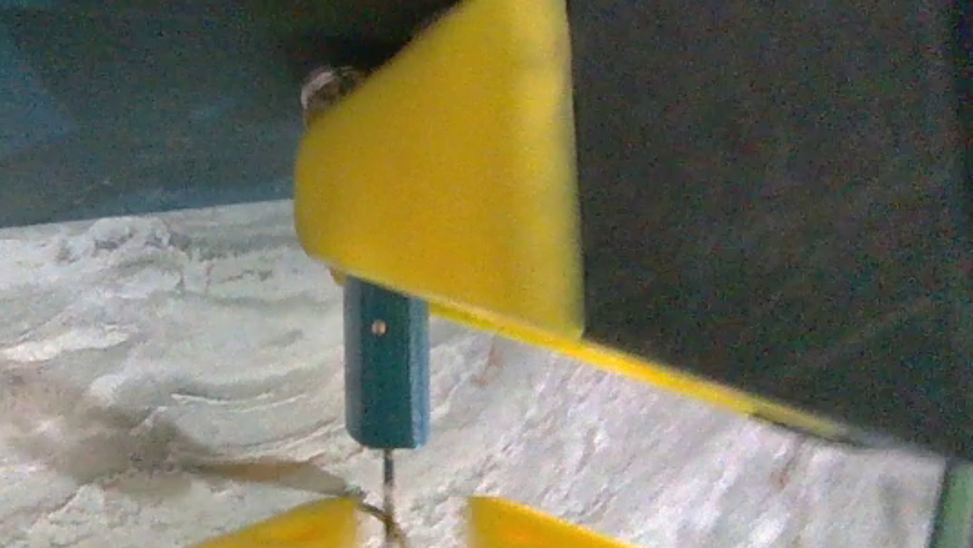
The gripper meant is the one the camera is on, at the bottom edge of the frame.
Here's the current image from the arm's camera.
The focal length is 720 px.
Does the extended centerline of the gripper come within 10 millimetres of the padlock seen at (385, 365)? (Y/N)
N.
